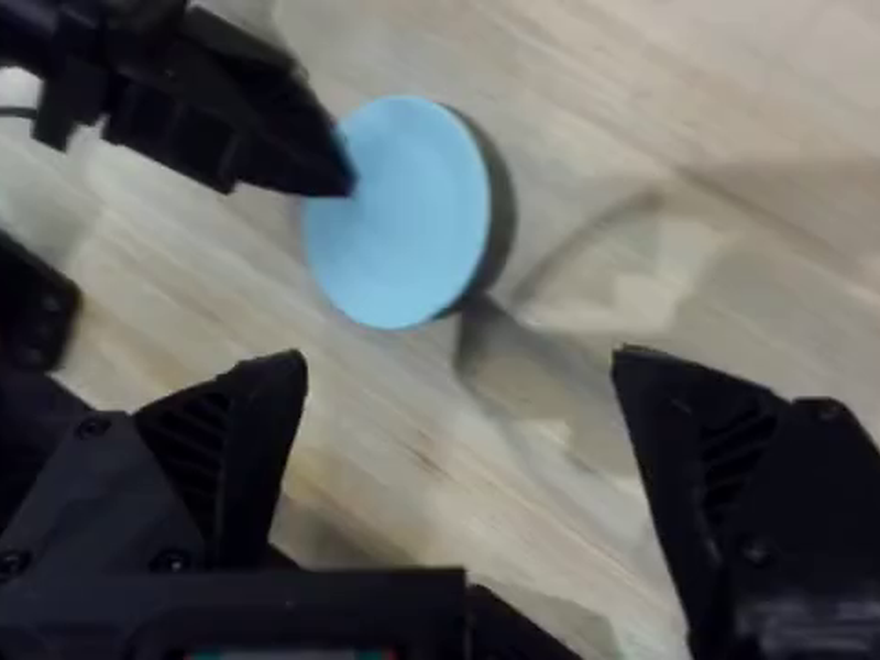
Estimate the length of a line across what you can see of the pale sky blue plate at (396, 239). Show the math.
True span ≈ 11.8 cm
Opposite edges: (354, 319), (448, 111)
Span in pixels = √((448 − 354)² + (319 − 111)²) = 228 px
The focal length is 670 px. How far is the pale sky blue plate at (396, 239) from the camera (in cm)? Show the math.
Distance from the camera = focal length × true span / span in pixels = 670 × 11.8 / 228 = 34.7 cm
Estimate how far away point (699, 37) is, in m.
0.29
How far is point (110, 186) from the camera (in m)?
0.40
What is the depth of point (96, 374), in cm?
43.6
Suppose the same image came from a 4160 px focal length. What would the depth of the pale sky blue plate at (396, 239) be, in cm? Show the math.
Distance from the camera = focal length × true span / span in pixels = 4160 × 11.8 / 228 = 215.3 cm
